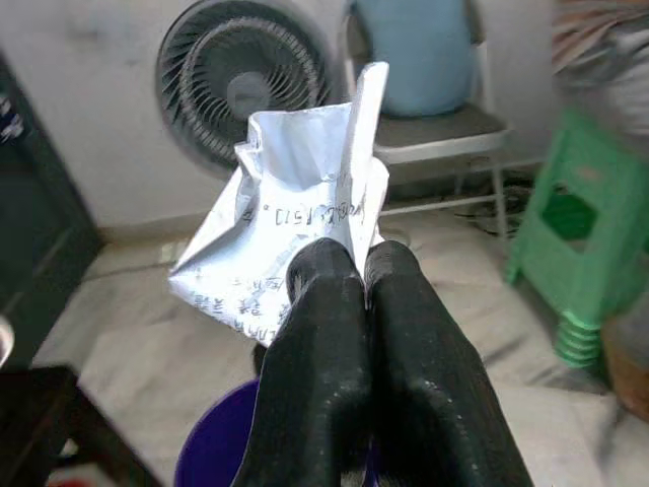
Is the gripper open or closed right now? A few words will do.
Closed, pinching something
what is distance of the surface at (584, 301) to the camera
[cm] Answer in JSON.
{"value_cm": 84.5}
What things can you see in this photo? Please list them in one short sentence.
I can see a gripper with a crumpled printed sheet, a round fan, a chair with a blue cushion, a green plastic stool and a purple container.
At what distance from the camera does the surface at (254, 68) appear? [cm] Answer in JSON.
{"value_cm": 57.2}
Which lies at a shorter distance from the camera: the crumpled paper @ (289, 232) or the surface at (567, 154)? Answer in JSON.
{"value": "crumpled paper @ (289, 232)"}
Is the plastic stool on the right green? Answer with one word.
Yes
